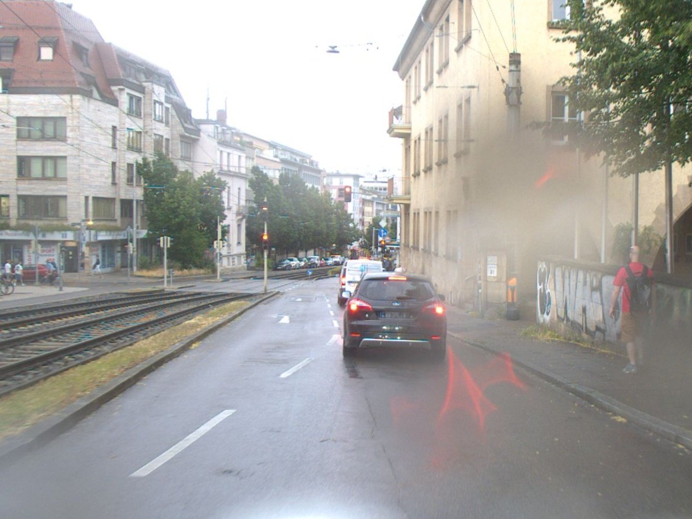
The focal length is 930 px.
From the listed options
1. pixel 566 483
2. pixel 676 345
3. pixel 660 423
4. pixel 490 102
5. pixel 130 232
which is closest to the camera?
pixel 566 483

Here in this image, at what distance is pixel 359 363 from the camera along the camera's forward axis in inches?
637

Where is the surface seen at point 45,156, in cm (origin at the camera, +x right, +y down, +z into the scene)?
(-2529, -828, 8124)

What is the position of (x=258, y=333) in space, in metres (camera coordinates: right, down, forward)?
(-2.15, 1.75, 23.29)

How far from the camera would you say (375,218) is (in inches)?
2336

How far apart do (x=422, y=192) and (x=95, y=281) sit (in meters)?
42.0

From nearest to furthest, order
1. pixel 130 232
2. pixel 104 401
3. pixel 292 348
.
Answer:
pixel 104 401
pixel 292 348
pixel 130 232

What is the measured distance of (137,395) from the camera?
11881mm

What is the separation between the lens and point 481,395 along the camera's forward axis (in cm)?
1247

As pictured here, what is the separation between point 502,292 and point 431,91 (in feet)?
59.0

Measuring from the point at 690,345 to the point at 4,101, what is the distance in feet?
255

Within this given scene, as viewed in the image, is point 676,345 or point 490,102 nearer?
point 676,345

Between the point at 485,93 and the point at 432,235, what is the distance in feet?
42.9

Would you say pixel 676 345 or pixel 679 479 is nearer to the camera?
pixel 679 479

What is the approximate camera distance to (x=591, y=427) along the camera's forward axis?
1002cm

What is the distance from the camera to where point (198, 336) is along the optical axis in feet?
68.4

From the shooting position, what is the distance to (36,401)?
10.4 meters

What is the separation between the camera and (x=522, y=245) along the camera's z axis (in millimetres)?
29440

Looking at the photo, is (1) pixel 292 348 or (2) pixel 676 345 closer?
(2) pixel 676 345

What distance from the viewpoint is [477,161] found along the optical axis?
3113cm

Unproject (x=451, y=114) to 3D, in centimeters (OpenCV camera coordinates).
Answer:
(428, -561, 3764)

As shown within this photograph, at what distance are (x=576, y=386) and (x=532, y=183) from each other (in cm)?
1873

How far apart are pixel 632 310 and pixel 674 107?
3113mm
